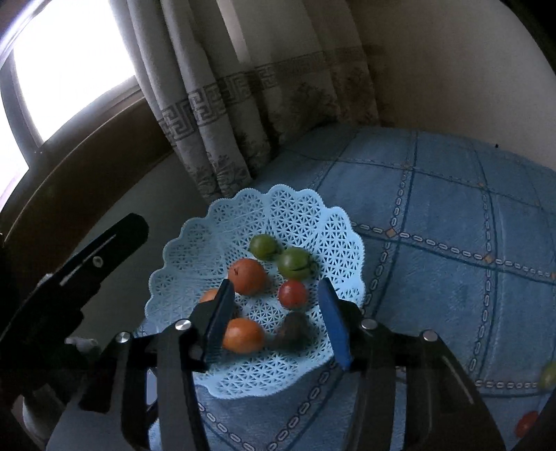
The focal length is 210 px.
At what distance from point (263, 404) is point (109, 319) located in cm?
33.2

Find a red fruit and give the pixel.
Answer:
(526, 422)

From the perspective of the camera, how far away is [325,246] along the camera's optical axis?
0.673 ft

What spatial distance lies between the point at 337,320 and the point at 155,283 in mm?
200

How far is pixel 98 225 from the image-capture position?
24.9 centimetres

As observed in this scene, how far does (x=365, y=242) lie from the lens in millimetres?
216

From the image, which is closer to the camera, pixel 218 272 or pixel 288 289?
pixel 288 289

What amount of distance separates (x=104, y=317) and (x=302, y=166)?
45.4 cm

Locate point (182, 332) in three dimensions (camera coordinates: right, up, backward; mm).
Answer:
(-36, -40, -69)

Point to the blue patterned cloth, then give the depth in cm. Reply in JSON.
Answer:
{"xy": [452, 243], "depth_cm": 17.3}

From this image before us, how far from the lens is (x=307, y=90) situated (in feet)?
1.434

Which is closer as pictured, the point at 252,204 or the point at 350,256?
the point at 350,256

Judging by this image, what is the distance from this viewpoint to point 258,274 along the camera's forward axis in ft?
0.663

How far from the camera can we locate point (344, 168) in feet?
1.012

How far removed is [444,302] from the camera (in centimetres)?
14.2

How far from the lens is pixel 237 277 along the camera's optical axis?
199 millimetres

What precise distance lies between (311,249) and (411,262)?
10.7 centimetres

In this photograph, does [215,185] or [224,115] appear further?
[215,185]

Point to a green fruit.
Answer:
(549, 376)

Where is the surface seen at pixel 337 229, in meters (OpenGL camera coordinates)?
(0.056, -0.001, -0.188)
